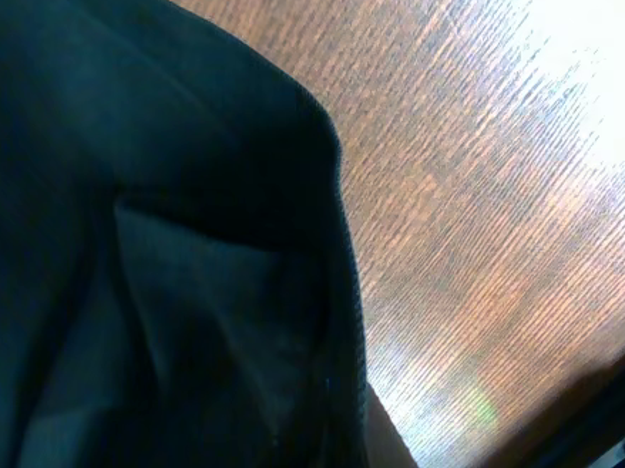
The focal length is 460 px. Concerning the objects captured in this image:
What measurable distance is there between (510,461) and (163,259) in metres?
0.221

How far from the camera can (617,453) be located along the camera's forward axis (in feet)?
0.677

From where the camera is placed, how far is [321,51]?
0.148m

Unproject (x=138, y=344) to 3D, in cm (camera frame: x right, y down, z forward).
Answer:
(-7.4, 4.7, 20.1)

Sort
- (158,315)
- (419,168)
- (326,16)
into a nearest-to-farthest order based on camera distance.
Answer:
1. (326,16)
2. (419,168)
3. (158,315)

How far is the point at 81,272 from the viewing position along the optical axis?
0.609 feet

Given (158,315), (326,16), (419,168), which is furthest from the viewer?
(158,315)

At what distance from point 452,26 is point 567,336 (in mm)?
151

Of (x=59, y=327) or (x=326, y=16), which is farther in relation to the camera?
(x=59, y=327)

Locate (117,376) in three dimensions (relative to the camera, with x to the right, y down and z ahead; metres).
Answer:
(-0.086, 0.063, 0.208)

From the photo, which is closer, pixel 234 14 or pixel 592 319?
pixel 234 14

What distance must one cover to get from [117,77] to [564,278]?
0.621ft

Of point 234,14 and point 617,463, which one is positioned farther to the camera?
point 617,463

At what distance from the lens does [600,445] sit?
21.4 centimetres

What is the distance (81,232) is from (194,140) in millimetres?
58

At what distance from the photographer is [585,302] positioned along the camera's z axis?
198 millimetres

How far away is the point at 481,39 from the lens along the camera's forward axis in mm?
145

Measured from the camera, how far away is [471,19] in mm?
142

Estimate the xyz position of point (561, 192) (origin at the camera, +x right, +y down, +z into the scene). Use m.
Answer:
(0.096, -0.016, 0.172)

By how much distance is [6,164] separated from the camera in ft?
0.541

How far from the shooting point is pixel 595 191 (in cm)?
17.2

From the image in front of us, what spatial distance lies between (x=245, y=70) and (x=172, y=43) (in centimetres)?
2.3

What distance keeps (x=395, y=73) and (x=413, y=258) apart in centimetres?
7.4
